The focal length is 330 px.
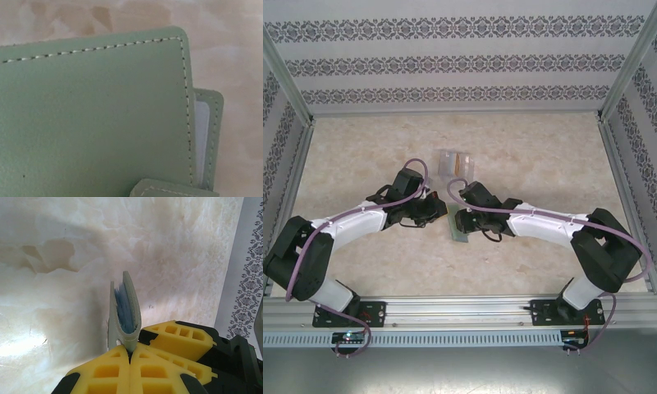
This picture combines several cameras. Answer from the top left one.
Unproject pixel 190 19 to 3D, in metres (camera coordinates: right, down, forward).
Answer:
(0.026, -0.035, 0.146)

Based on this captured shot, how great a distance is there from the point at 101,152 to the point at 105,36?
0.101 feet

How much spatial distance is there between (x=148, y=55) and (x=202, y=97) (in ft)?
0.11

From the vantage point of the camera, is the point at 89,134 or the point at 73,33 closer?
the point at 89,134

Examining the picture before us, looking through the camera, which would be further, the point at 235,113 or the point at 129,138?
the point at 235,113

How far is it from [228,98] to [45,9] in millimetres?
103

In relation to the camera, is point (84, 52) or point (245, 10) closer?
point (84, 52)

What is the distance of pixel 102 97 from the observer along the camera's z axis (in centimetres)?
8.9

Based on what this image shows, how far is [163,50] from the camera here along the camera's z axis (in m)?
0.10

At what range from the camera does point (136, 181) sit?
94mm

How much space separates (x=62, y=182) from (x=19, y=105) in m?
0.02

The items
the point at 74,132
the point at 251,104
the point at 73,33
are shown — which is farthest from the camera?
the point at 73,33

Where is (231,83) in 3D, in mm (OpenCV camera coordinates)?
(42, -6, 137)

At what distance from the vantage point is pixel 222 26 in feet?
0.46

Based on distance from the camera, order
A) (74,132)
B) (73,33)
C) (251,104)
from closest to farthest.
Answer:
(74,132) < (251,104) < (73,33)

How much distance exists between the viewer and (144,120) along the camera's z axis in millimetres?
95

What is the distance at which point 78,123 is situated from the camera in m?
0.09

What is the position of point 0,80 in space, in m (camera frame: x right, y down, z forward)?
(-0.030, -0.004, 0.078)

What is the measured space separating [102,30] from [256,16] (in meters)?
0.07

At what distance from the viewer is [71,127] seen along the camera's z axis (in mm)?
85

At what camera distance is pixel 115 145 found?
3.55 inches

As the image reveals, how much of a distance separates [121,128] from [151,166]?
0.02m

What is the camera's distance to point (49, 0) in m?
0.17
